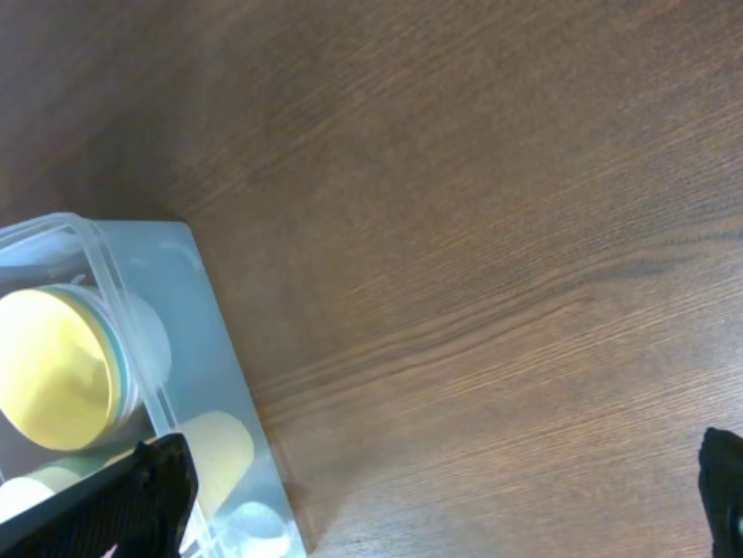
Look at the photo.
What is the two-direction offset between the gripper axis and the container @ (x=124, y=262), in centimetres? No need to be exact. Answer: left 19 / down 5
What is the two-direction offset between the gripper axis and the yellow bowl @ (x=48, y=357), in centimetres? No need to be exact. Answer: left 28 / down 13
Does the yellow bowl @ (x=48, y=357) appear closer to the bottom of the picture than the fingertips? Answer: no
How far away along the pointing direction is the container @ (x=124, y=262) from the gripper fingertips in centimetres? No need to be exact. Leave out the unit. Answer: 21
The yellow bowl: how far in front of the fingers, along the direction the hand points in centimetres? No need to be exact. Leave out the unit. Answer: 23
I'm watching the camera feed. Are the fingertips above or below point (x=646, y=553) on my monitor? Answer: above
